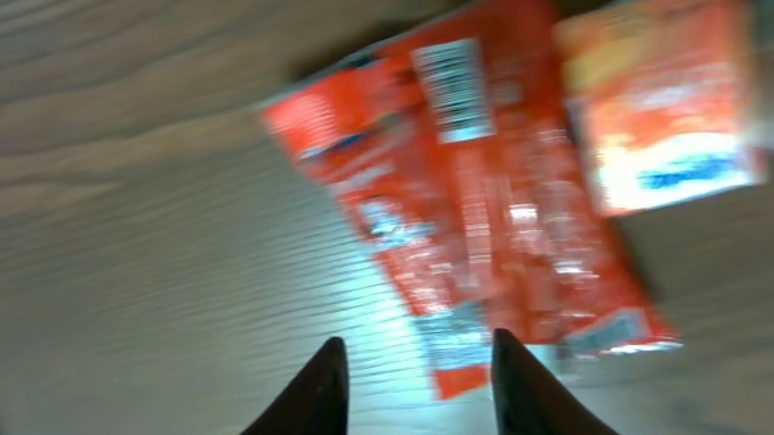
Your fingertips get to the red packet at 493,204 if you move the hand 3.1cm right, 0.7cm up and 7.9cm forward.
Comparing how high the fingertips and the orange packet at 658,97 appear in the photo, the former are lower.
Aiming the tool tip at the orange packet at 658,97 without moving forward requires 8.4cm right and 4.7cm up.
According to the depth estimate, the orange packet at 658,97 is 14.4cm from the camera.
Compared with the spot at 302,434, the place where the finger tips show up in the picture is higher.
